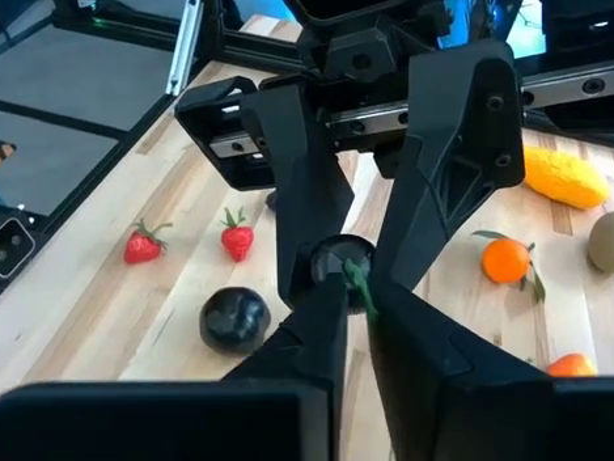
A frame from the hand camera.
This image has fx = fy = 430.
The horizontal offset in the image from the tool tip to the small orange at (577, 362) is 20.4 cm to the right.
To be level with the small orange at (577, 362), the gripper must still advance 19.9 cm.
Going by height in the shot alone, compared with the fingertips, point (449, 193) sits higher.
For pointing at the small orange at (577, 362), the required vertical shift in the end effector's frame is down.
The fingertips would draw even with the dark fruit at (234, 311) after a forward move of 19.9 cm.
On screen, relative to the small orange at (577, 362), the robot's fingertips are higher.
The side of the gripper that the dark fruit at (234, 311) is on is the left.
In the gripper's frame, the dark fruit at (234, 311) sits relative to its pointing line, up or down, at 13.0 cm down.
